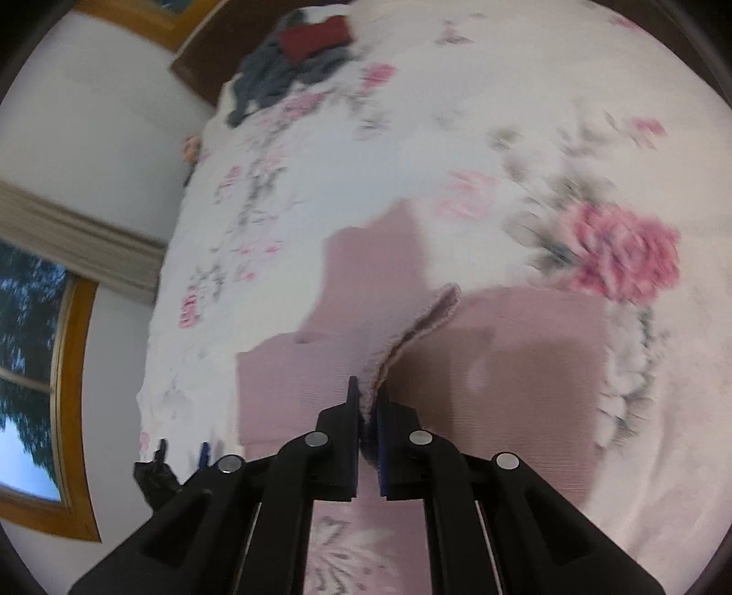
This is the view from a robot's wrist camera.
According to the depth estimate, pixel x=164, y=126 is 115.6 cm from the camera.
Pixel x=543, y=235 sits 22.4 cm from the camera.
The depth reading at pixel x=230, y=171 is 75.3 cm.
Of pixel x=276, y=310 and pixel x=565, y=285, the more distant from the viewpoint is pixel x=276, y=310.
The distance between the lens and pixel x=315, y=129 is 54.2 cm.
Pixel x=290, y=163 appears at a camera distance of 55.6 cm.
